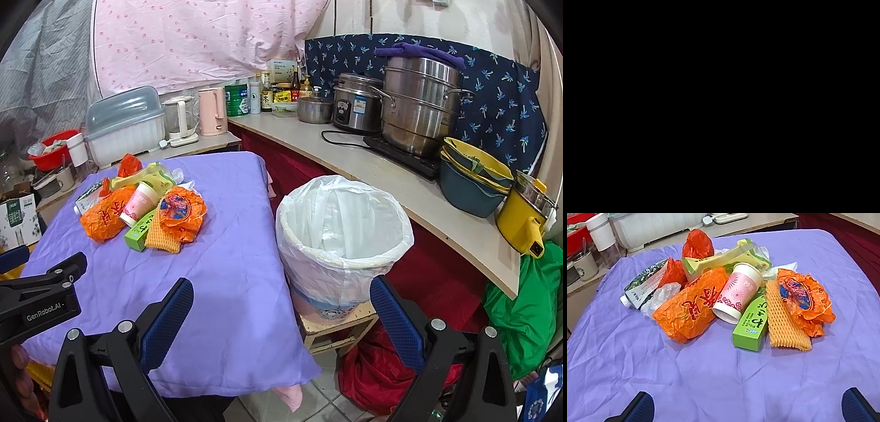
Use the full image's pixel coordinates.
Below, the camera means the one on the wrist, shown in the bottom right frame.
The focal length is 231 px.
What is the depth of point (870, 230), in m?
0.582
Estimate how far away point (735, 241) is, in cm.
63.9
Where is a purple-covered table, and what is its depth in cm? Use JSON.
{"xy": [738, 403], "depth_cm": 28.2}
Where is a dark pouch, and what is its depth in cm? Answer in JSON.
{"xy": [653, 270], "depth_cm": 45.0}
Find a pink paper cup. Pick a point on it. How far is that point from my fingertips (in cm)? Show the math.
Where the fingertips would meet: pixel (745, 383), depth ≈ 13.1 cm
Pink paper cup: pixel (740, 292), depth ≈ 35.4 cm
Forward = object depth - fingertip depth = 35.4 - 13.1 = 22.3 cm
Right of the fingertips ≈ -0.9 cm
Down from the fingertips ≈ -8.3 cm
Total distance = √(forward² + right² + down²) = √(22.3² + (-0.9)² + (-8.3)²) = 23.8 cm
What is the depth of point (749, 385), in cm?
30.0
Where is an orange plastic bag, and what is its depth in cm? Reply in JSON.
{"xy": [689, 309], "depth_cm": 34.3}
